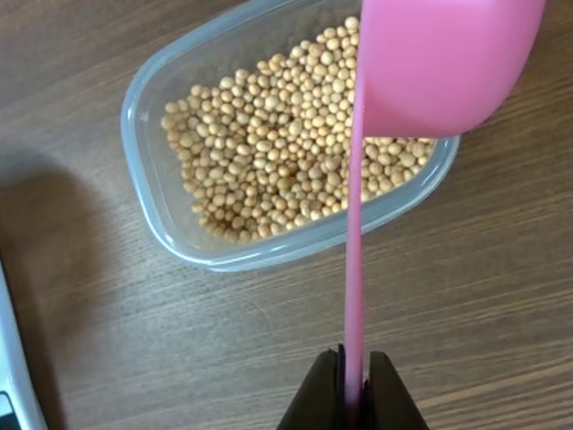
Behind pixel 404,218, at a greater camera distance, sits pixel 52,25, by 92 mm.
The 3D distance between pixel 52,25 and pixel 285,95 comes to 207 mm.
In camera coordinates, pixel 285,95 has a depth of 272 mm.
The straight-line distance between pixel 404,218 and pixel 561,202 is 86 mm.
